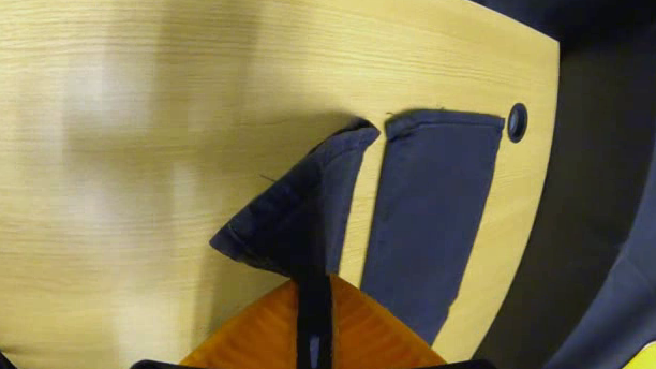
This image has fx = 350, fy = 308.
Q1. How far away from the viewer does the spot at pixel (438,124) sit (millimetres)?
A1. About 290 mm.

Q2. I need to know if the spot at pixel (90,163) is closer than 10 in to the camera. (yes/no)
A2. Yes.

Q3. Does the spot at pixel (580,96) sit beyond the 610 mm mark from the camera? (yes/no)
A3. No.

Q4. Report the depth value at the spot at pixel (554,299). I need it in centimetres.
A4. About 41.9 cm.

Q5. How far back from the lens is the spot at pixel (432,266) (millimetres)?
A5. About 366 mm.

